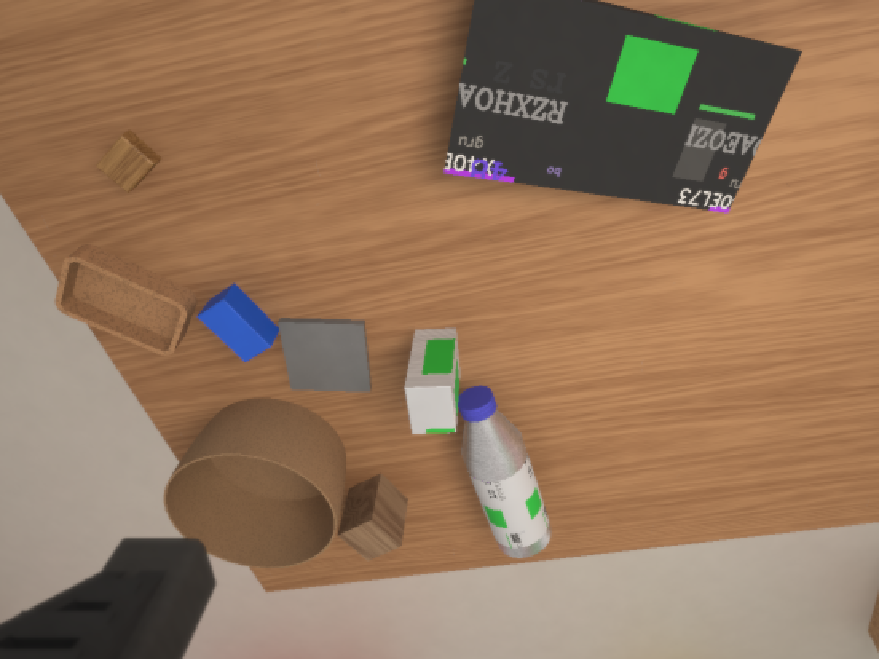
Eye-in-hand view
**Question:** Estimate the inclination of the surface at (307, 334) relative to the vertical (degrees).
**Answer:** 90

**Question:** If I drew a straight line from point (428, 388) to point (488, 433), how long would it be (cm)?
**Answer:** 9.0

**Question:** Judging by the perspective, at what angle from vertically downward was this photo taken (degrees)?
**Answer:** 33

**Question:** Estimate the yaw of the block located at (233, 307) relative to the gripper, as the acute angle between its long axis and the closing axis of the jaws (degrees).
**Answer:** 57

